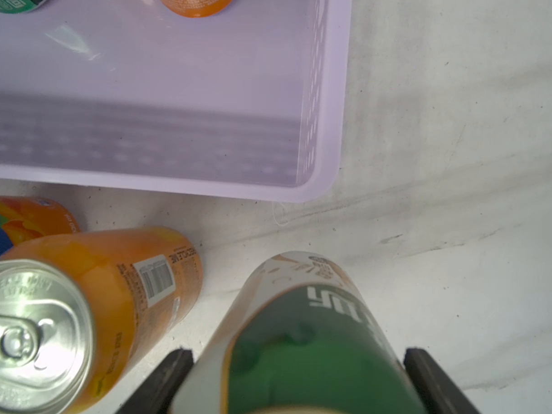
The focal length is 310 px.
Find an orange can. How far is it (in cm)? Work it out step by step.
Position in the image: (57, 315)
Edges: (23, 243), (110, 388)
Size in the image = √((110 - 23)² + (388 - 243)²) = 169 px
Real size ≈ 6.0 cm
Distance = focal length × real size / size in the image = 310 × 6.0 / 169 = 11.0 cm
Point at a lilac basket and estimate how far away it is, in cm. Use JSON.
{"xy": [102, 91], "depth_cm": 22.3}
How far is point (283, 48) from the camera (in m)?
0.23
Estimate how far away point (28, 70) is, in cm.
22.3
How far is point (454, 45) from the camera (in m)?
0.23
